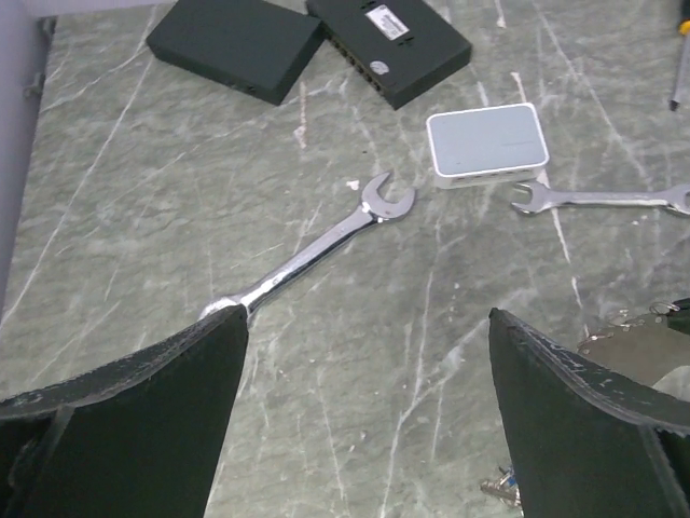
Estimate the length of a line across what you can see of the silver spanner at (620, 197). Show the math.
Real span ≈ 13.9 cm
Opposite edges: (531, 196), (685, 199)
Apparent span = √((685 − 531)² + (199 − 196)²) = 154 px
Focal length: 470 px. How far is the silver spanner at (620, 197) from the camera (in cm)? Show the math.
Depth = focal length × real span ÷ apparent span = 470 × 13.9 ÷ 154 = 42.4 cm
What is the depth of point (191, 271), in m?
0.415
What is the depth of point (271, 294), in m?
0.403
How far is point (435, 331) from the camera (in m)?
0.388
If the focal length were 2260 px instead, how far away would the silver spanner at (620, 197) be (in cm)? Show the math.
Depth = focal length × real span ÷ apparent span = 2260 × 13.9 ÷ 154 = 204.0 cm
